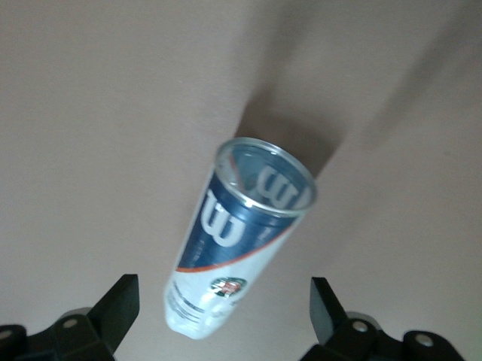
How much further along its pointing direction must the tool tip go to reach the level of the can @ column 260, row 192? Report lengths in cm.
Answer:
7.6 centimeters in the pointing direction.
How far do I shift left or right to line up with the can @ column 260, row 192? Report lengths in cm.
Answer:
2.4 centimeters to the right, more or less.
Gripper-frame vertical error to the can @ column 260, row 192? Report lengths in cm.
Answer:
The gripper should go 4.9 centimeters up.
